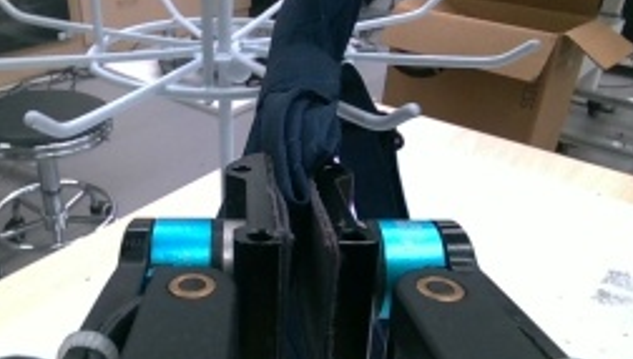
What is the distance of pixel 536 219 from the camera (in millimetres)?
515

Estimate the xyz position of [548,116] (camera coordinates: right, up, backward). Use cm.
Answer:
(69.8, 19.3, -179.2)

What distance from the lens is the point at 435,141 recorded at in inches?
25.31

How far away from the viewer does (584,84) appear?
103.83 inches

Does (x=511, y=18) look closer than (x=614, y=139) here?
Yes

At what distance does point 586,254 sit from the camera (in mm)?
473

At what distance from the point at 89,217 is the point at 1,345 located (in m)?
1.247

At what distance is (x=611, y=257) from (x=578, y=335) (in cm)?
11.1

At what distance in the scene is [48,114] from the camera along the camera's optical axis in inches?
44.75

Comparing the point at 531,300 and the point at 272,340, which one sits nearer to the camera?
the point at 272,340

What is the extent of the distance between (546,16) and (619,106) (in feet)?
3.561

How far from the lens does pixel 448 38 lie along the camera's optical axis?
1648 mm

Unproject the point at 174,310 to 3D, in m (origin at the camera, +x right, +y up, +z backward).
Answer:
(-0.017, -0.016, -0.065)

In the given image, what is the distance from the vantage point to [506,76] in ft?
5.582

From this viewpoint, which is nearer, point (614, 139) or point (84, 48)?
point (614, 139)

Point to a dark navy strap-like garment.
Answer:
(320, 64)

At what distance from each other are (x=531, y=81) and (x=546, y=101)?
8.8 cm

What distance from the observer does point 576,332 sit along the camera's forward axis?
1.286ft
